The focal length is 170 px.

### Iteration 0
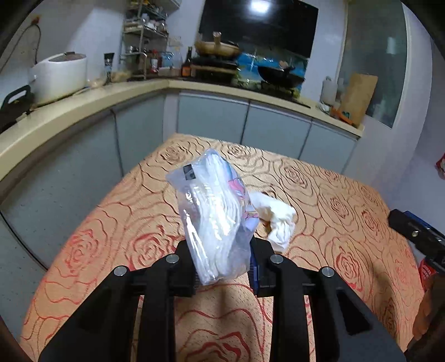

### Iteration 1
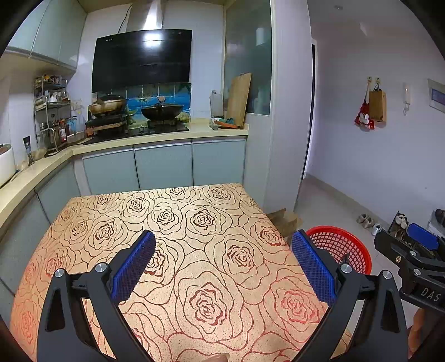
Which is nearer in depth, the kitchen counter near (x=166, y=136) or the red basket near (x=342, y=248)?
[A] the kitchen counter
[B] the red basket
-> B
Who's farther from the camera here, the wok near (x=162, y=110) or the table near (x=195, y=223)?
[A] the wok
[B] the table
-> A
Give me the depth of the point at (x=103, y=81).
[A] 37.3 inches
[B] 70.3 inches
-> A
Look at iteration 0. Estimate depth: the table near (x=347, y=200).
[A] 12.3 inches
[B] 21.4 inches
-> A
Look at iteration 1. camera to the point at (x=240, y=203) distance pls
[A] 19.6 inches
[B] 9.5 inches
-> A
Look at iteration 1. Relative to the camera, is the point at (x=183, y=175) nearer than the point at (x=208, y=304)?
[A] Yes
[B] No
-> B
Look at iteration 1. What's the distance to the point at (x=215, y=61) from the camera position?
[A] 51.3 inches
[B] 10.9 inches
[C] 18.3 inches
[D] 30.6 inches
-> A
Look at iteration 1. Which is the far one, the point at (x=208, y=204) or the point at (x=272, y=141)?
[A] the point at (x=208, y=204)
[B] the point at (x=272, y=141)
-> B
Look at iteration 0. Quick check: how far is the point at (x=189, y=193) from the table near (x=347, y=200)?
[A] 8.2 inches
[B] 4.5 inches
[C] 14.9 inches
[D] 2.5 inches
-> C
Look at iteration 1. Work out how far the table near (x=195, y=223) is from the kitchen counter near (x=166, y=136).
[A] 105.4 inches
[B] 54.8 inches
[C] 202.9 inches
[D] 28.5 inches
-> D
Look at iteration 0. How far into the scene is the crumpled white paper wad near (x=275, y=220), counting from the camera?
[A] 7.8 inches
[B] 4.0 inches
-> A
